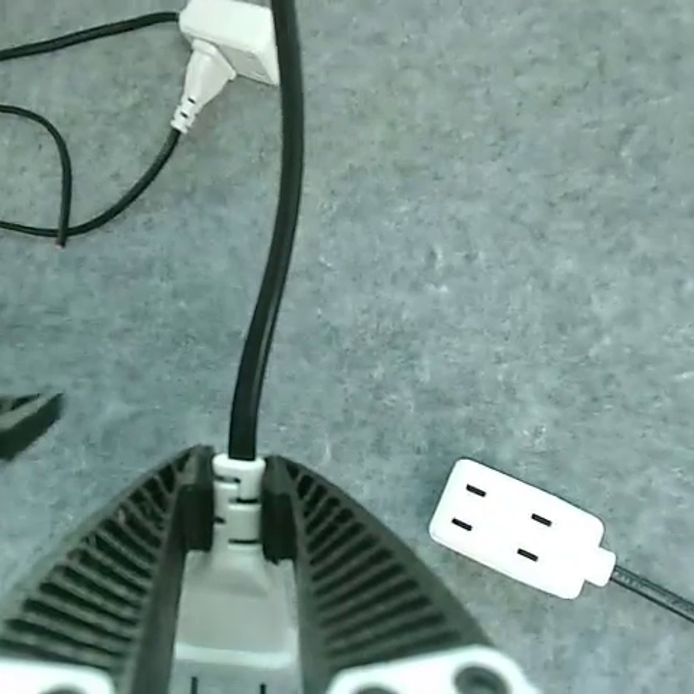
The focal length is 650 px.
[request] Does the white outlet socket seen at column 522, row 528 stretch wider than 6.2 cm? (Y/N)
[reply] N
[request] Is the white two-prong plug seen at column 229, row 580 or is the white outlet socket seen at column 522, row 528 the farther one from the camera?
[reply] The white outlet socket
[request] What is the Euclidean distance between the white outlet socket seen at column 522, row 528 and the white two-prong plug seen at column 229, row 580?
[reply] 4.8 in
